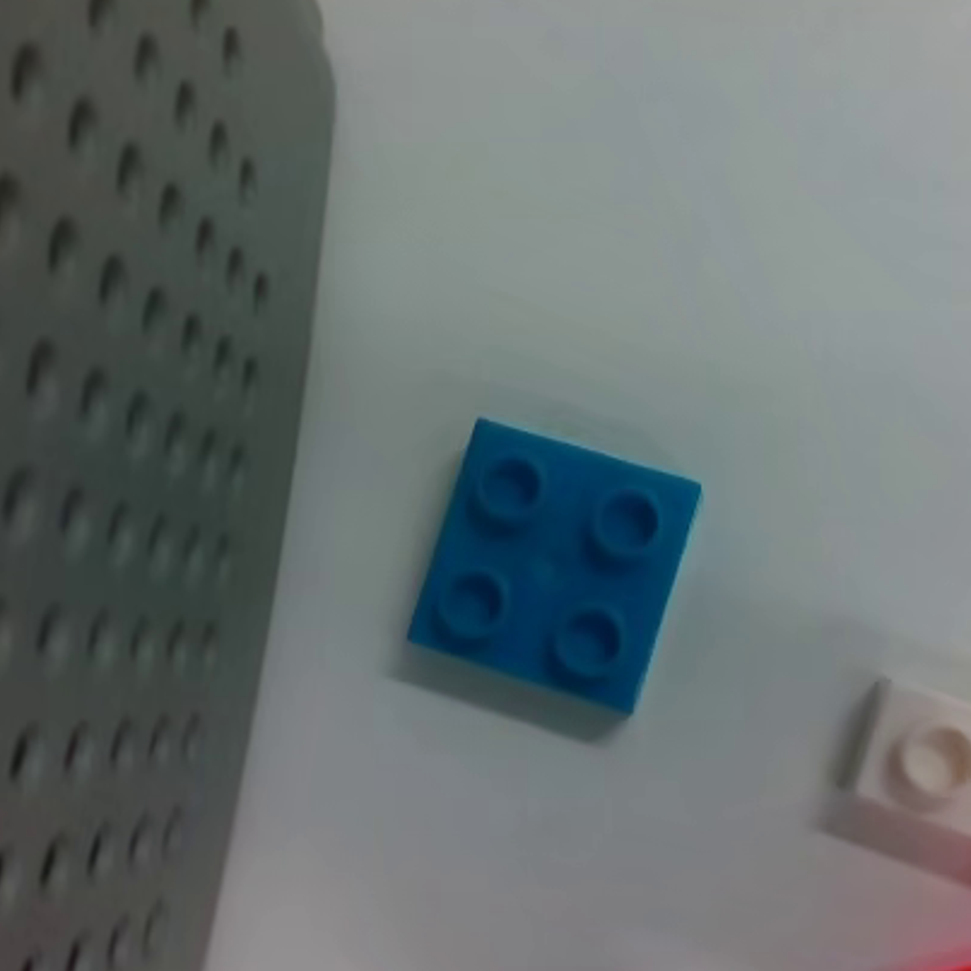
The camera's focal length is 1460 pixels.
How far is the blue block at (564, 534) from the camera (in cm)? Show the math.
Real size ≈ 3.1 cm
Endpoints: (518, 678), (591, 451)
Size in the image = √((591 - 518)² + (678 - 451)²) = 238 px
Depth = focal length × real size / size in the image = 1460 × 3.1 / 238 = 19.0 cm
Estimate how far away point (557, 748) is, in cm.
19.6
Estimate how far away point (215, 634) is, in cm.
16.7
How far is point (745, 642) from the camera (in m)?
0.19
